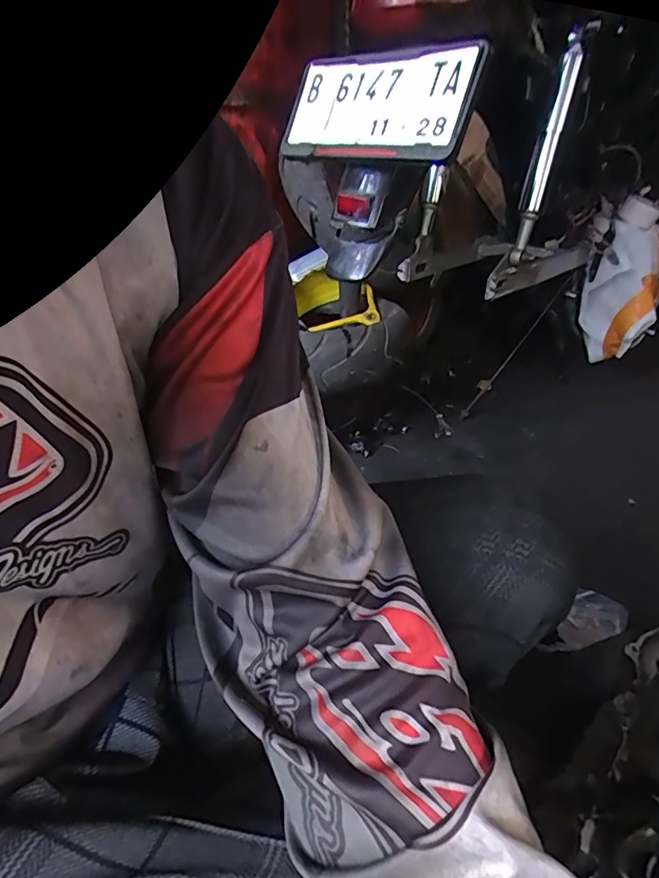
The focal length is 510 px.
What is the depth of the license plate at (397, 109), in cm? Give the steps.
Opposite edges: (297, 95), (472, 101)
Real size: about 23.9 cm
Size in pixels = sqrt((472 - 297)^2 + (101 - 95)^2) = 175 px
Depth = focal length * real size / size in pixels = 510 * 23.9 / 175 = 69.7 cm
